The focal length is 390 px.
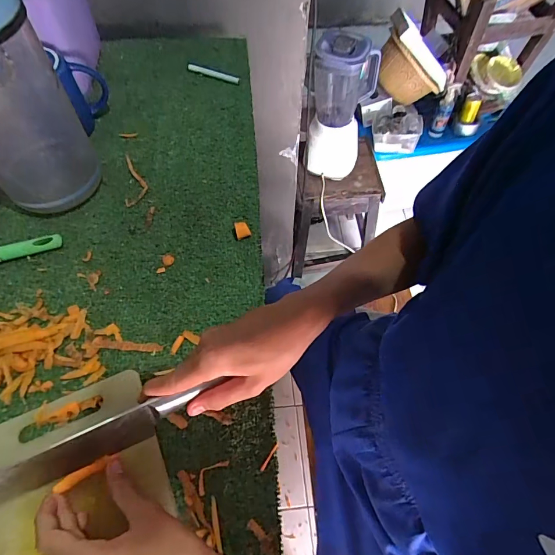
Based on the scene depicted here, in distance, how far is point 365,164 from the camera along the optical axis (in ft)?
4.386

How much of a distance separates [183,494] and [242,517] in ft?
0.172

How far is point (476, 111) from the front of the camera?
141.3cm

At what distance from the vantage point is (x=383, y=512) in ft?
1.554

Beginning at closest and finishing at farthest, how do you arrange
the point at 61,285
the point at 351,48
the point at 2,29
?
1. the point at 2,29
2. the point at 61,285
3. the point at 351,48

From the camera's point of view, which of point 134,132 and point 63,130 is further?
point 134,132

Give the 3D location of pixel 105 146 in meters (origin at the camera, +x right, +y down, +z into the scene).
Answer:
(-0.247, -0.188, 0.554)

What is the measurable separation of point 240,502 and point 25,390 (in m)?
0.229

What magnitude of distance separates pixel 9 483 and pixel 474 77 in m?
1.659

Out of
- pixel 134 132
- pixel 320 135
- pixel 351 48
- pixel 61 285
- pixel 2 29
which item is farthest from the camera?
pixel 320 135

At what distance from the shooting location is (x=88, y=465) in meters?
0.314

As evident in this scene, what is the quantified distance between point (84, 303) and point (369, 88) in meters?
1.019

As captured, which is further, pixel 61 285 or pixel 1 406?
pixel 61 285

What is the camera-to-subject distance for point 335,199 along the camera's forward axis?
1253mm

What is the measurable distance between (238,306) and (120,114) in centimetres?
37.2

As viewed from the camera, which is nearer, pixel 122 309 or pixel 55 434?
pixel 55 434

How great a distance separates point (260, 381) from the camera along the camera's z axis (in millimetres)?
315

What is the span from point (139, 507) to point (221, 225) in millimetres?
301

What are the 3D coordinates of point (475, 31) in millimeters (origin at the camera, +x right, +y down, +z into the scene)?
(600, -745, 1182)

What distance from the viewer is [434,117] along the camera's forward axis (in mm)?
1421

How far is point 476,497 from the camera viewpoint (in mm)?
308

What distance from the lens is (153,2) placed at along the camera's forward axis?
0.920m

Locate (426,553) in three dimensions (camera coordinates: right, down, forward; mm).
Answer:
(170, 315, 438)
